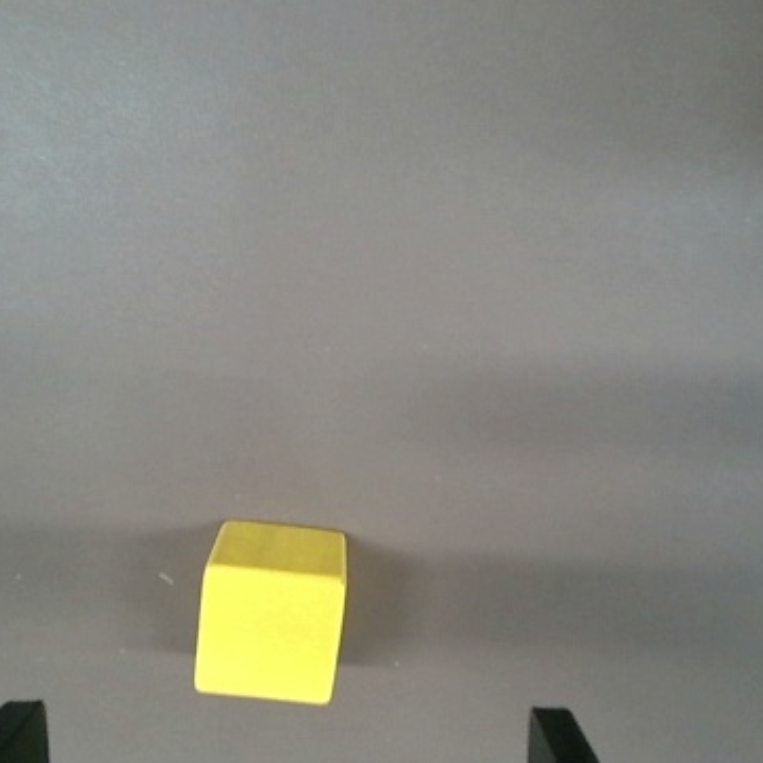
- the yellow block seen at (271, 611) grip opening: 49 mm
